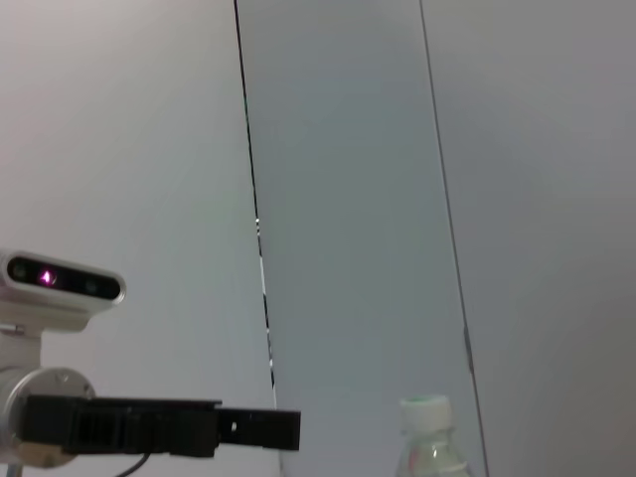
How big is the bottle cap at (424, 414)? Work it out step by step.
Actual span ~ 3.0 cm
Opposite edges: (402, 416), (451, 412)
Span in pixels = sqrt((451 - 402)**2 + (416 - 412)**2) = 49 px
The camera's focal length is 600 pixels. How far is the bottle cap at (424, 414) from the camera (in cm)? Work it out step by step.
Depth = focal length * actual span / span in pixels = 600 * 3.0 / 49 = 36.7 cm
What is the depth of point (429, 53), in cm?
68.6
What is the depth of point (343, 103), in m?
0.810
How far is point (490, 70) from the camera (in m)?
0.621
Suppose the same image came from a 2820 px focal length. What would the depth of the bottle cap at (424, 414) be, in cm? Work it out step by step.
Depth = focal length * actual span / span in pixels = 2820 * 3.0 / 49 = 172.7 cm
